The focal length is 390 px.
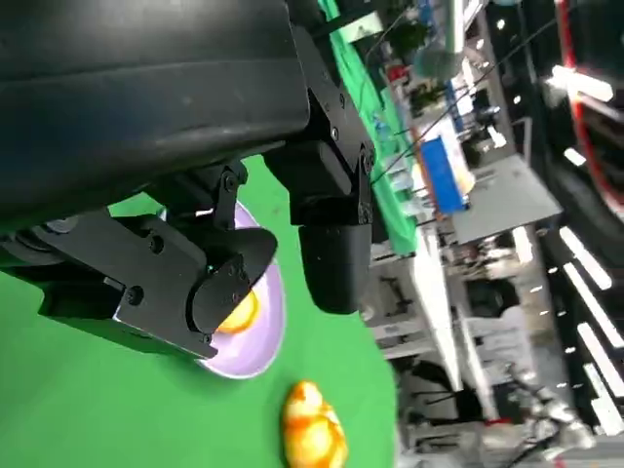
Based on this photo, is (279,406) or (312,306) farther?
(312,306)

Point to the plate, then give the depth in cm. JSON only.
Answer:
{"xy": [265, 332], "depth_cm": 43.3}

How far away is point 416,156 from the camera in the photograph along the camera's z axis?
1.187 m

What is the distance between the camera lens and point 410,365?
3.187 meters

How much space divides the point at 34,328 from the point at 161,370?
102 millimetres

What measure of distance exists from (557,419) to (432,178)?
154.5 centimetres

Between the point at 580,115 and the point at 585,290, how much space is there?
2.071 m

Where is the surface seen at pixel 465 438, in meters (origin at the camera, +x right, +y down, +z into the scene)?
(0.927, 1.274, 2.378)

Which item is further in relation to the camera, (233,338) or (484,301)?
(484,301)

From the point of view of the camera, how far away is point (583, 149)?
14.893ft

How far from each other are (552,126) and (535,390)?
151.80 inches

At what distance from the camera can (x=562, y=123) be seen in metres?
4.650

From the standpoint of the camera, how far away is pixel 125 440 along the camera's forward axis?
0.849 ft

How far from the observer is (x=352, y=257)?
0.147 meters

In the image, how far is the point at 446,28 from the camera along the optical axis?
154.3 cm

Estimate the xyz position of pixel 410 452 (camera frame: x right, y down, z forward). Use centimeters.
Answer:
(62.7, 146.2, 254.9)

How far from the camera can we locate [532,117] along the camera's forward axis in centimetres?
476.5

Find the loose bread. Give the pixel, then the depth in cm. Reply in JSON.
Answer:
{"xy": [312, 431], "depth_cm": 41.5}

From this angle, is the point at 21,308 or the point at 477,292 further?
the point at 477,292
